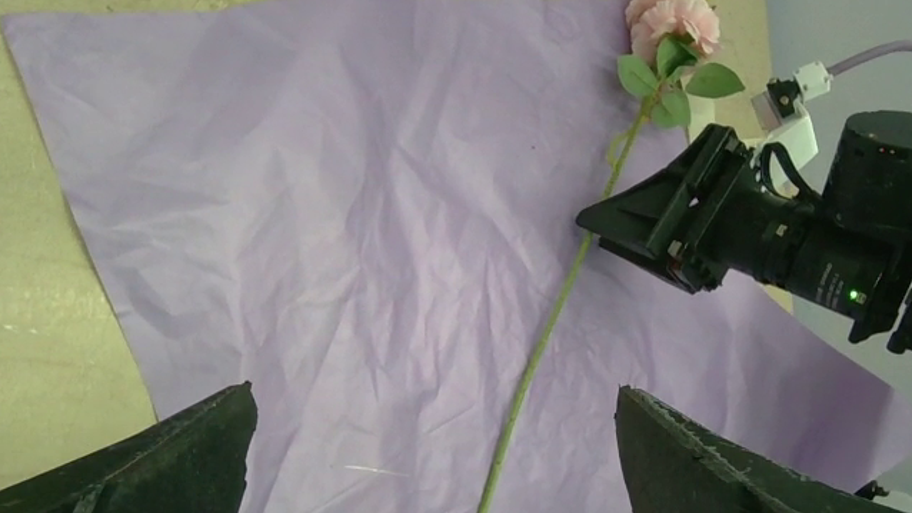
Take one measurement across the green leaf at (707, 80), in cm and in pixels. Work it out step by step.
Real size ≈ 4.6 cm
Opposite edges: (688, 80), (741, 80)
Size in the image = 741 − 688 = 53 px
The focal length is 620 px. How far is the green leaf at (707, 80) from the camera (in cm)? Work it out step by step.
Depth = focal length × real size / size in the image = 620 × 4.6 / 53 = 53.8 cm
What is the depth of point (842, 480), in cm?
48.0
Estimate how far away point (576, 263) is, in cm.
49.3
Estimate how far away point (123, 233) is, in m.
0.282
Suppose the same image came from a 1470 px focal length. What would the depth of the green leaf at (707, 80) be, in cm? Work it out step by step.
Depth = focal length × real size / size in the image = 1470 × 4.6 / 53 = 127.6 cm
